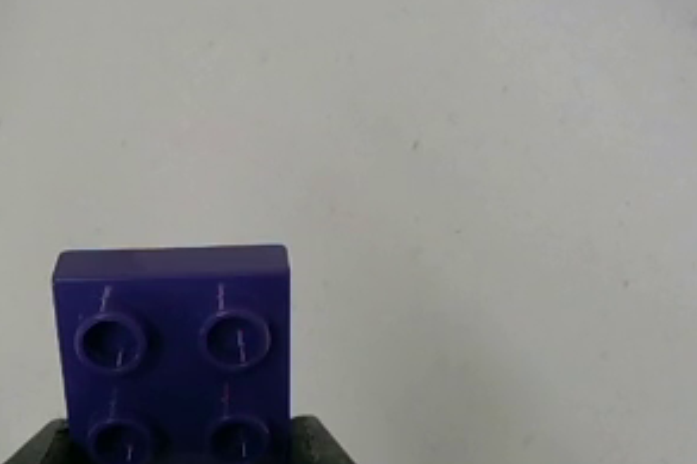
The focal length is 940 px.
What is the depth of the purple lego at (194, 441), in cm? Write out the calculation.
Real size: about 2.9 cm
Opposite edges: (78, 444), (285, 439)
Size in pixels = sqrt((285 - 78)^2 + (444 - 439)^2) = 207 px
Distance from the camera = focal length * real size / size in pixels = 940 * 2.9 / 207 = 13.2 cm
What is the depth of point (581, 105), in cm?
32.3
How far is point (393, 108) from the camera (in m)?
0.370
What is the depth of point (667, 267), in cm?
30.4
